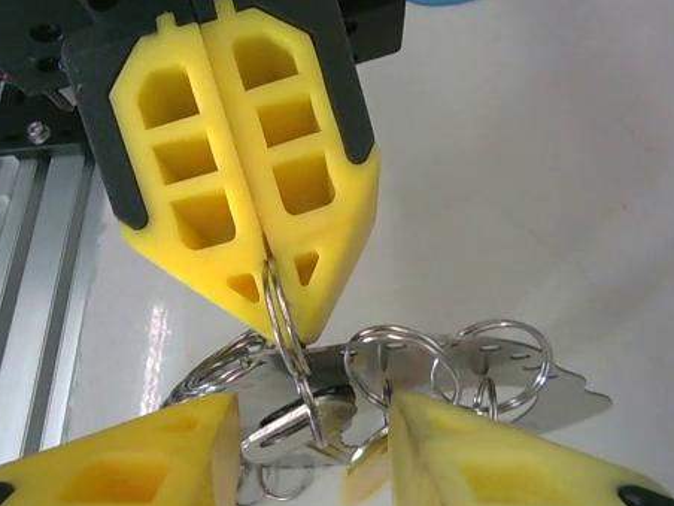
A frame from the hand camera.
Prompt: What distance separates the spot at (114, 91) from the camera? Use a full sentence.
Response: The spot at (114, 91) appears at a camera distance of 10.5 centimeters.

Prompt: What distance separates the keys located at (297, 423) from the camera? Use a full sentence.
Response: The keys located at (297, 423) appears at a camera distance of 12.2 centimeters.

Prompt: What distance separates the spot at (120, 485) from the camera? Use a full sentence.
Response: The spot at (120, 485) appears at a camera distance of 7.4 centimeters.

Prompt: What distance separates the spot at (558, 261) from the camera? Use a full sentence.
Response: The spot at (558, 261) appears at a camera distance of 29.3 centimeters.

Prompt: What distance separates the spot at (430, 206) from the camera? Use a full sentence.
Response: The spot at (430, 206) appears at a camera distance of 31.2 centimeters.

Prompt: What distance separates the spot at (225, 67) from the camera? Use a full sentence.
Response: The spot at (225, 67) appears at a camera distance of 10.5 centimeters.

